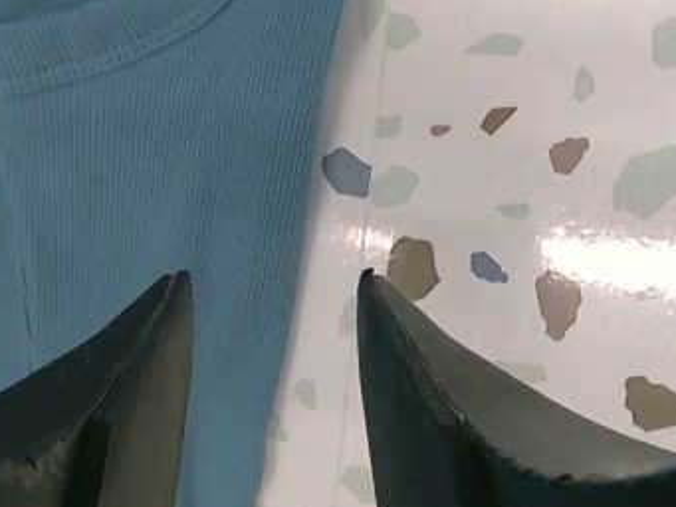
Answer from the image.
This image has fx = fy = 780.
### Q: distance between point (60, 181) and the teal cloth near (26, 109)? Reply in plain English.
Straight-line distance, point (60, 181) to the teal cloth near (26, 109): 2.3 cm.

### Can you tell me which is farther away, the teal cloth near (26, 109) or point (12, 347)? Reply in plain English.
Looking at the teal cloth near (26, 109) and point (12, 347), the one further back is point (12, 347).

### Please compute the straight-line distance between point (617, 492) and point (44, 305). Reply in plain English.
Point (44, 305) lies at a distance from point (617, 492) of about 21.9 cm.

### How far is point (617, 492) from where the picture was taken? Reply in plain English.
Point (617, 492) has a depth from the camera of 4.4 cm.

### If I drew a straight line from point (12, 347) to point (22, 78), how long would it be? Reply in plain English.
From point (12, 347) to point (22, 78) it is 9.0 cm.

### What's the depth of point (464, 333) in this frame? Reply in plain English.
The depth of point (464, 333) is 22.8 cm.

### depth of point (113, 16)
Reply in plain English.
In camera coordinates, point (113, 16) has a depth of 20.4 cm.

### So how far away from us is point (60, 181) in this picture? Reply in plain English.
Judging by eye, point (60, 181) is 22.1 cm from the camera.

